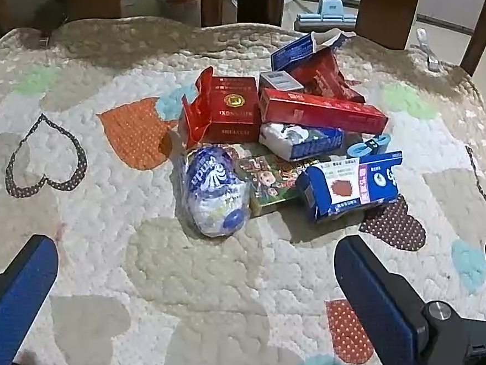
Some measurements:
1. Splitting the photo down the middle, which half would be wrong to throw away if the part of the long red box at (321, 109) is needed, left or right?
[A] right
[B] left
A
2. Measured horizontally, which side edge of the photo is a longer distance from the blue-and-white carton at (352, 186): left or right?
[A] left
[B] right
A
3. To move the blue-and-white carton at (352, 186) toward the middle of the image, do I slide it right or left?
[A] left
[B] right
A
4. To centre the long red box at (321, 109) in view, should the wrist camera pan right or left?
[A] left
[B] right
B
